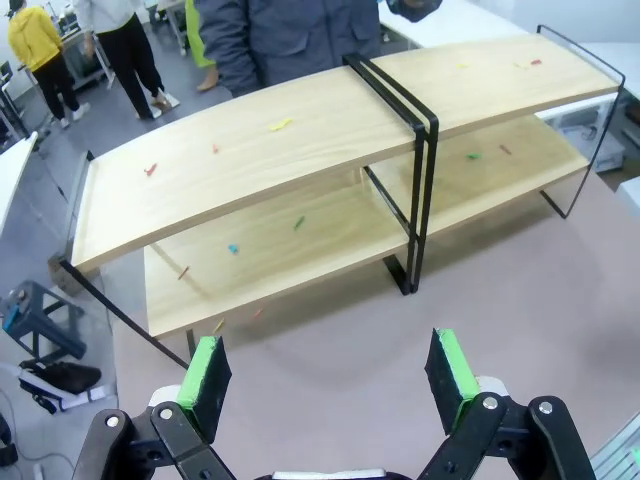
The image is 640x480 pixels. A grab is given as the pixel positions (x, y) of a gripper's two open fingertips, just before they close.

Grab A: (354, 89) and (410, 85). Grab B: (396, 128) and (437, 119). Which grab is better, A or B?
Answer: A

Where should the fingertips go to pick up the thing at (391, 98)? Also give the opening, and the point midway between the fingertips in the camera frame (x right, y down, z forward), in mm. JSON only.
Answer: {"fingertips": [[363, 103], [414, 86]], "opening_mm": 74, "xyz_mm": [83, -181, 406]}

